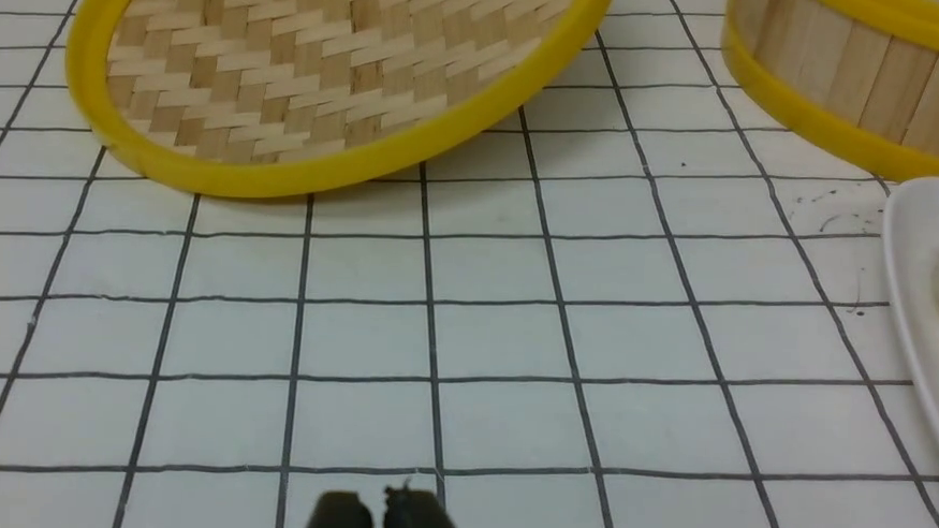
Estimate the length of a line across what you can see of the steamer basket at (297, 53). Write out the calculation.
Real span ≈ 21.5 cm
Opposite edges: (67, 60), (570, 60)
Span in pixels = 570 − 67 = 503 px
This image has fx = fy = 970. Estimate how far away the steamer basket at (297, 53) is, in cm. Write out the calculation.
Distance = focal length × real span ÷ span in pixels = 970 × 21.5 ÷ 503 = 41.5 cm
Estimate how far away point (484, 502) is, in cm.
28.1
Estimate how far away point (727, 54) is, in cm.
48.1
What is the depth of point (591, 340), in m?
0.334
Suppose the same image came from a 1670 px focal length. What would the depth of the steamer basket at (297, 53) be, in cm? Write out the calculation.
Distance = focal length × real span ÷ span in pixels = 1670 × 21.5 ÷ 503 = 71.4 cm
